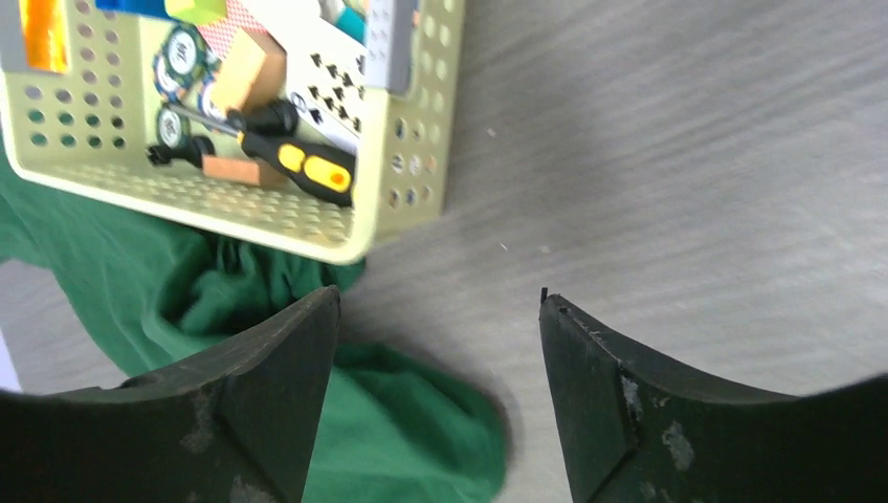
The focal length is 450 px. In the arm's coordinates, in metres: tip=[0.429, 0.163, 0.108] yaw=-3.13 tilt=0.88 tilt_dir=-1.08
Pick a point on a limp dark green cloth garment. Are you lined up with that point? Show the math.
Limp dark green cloth garment: pixel (168, 285)
Going straight down, the gripper lands at: (528, 266)
Gap right in the picture ≈ -0.181 m
Gap up in the picture ≈ -0.015 m
Picture right, in the arm's axes = (cos(yaw), sin(yaw)) = (cos(-3.13), sin(-3.13)) = (-1.000, -0.012)
Picture up, in the arm's axes = (-sin(yaw), cos(yaw)) = (0.012, -1.000)
Move = gap right × picture right + gap up × picture up = -0.181 × (-1.000, -0.012) + (-0.015) × (0.012, -1.000) = (0.181, 0.017) m
New position = tip + move = (0.429, 0.163) + (0.181, 0.017) = (0.610, 0.180) m
Distance to move = √(0.181² + 0.017²) = 0.182 m
Lined up (within 0.02 m)? 0.182 ≥ 0.02, so no
